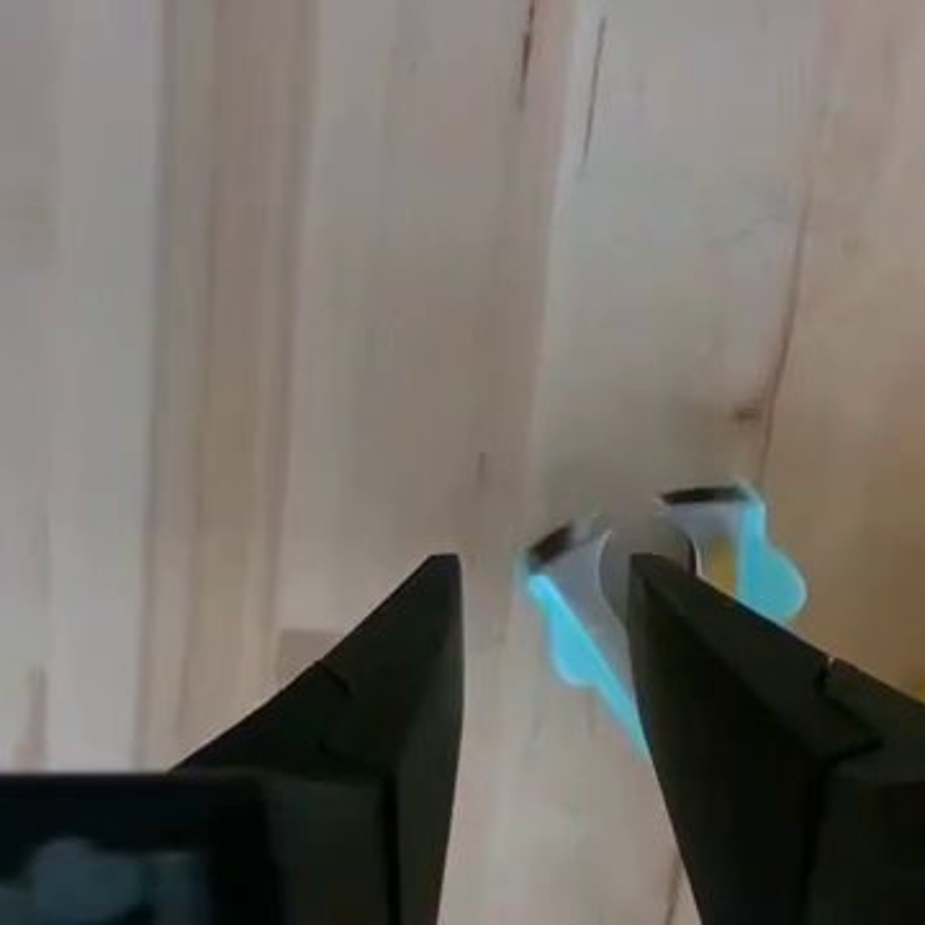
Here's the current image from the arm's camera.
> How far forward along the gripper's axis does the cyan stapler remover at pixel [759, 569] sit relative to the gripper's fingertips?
approximately 4.2 cm
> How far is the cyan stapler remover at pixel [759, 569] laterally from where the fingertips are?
4.0 cm right
